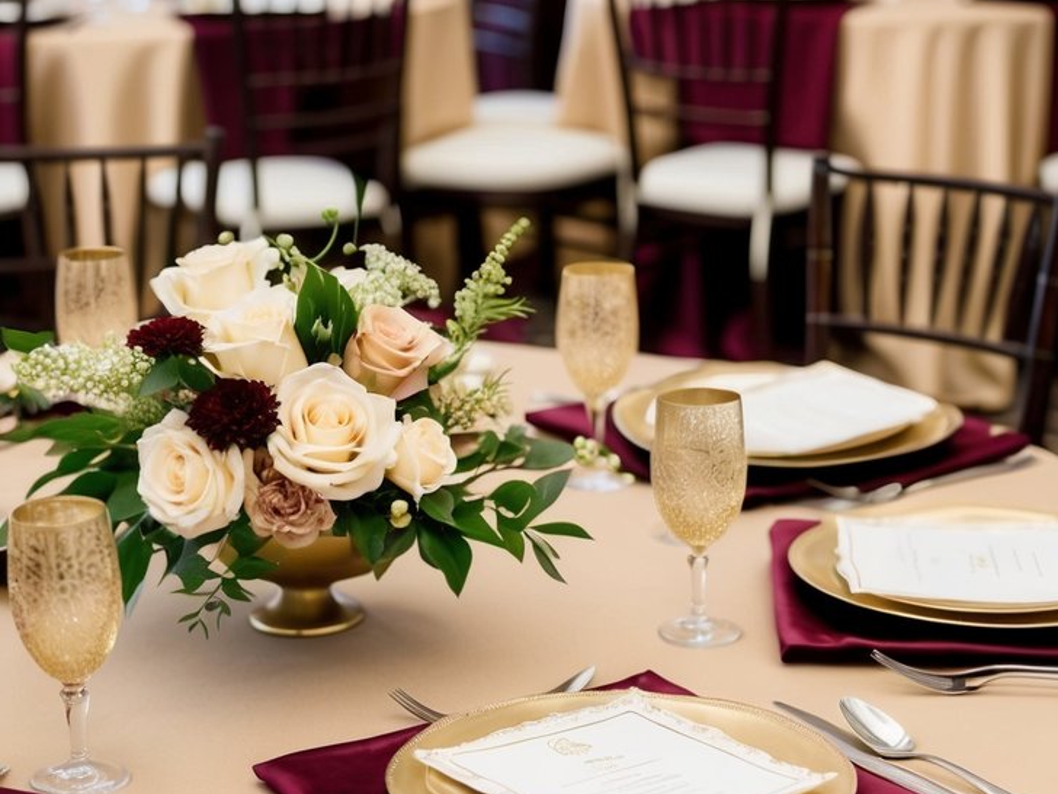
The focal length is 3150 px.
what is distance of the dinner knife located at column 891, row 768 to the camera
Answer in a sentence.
The dinner knife located at column 891, row 768 sits 2.17 m from the camera.
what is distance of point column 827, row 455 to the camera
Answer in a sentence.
Point column 827, row 455 sits 2.81 m from the camera.
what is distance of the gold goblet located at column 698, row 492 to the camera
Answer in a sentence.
The gold goblet located at column 698, row 492 sits 2.33 m from the camera.
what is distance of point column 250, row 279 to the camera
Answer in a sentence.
Point column 250, row 279 sits 2.36 m from the camera.
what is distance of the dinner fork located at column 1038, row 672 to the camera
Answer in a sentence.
The dinner fork located at column 1038, row 672 sits 2.35 m from the camera.
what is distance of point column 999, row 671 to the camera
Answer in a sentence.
Point column 999, row 671 sits 2.36 m from the camera.
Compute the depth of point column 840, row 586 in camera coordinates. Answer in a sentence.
Point column 840, row 586 sits 2.46 m from the camera.
